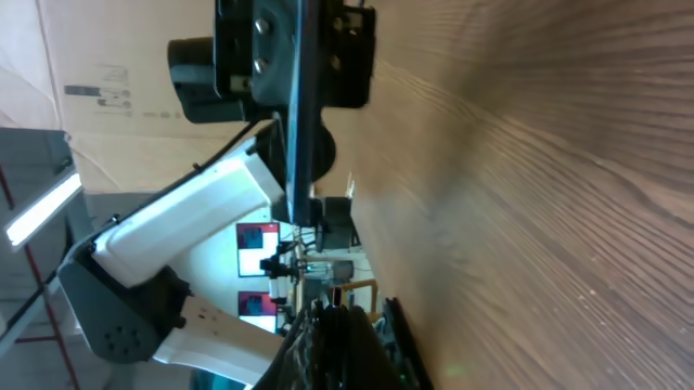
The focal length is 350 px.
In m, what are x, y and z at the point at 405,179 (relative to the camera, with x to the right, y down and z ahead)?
(0.101, -0.024, 0.585)

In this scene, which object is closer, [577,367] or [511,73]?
[577,367]

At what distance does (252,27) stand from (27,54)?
81.7cm

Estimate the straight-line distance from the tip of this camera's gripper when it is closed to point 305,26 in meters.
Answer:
0.11

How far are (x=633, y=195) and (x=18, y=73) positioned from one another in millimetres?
1040

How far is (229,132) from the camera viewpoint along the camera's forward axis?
33.04 inches

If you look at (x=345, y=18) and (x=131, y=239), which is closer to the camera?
(x=345, y=18)

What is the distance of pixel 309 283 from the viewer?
3.04 meters

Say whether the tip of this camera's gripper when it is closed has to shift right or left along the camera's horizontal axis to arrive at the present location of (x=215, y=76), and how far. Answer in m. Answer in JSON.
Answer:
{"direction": "left", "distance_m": 0.081}

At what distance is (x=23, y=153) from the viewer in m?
3.28

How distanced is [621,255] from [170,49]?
1.150 feet

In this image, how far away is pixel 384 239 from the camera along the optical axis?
2.295ft

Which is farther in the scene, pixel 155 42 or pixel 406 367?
pixel 155 42

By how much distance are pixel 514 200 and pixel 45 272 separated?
4617 mm

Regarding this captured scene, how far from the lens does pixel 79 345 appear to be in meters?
3.67

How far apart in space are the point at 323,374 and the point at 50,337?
481.4 centimetres

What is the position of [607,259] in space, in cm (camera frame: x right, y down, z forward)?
(17.2, 4.3, 22.8)

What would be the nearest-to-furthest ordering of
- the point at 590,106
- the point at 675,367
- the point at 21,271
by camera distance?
the point at 675,367 → the point at 590,106 → the point at 21,271

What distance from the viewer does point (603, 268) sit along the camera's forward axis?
0.23 meters

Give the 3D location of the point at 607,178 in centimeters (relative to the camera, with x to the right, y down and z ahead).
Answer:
(17.2, -1.0, 22.8)

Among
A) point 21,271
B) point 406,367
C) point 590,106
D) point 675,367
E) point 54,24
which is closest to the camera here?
point 675,367

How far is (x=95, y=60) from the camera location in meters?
0.74

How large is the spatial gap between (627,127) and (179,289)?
42.6cm

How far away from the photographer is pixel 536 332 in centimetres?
29.1

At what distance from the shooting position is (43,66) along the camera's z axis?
736mm

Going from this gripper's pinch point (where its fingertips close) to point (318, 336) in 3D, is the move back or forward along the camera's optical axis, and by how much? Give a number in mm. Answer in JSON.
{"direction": "back", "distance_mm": 22}

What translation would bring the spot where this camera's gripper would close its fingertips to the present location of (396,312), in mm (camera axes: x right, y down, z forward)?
(89, 169, 506)
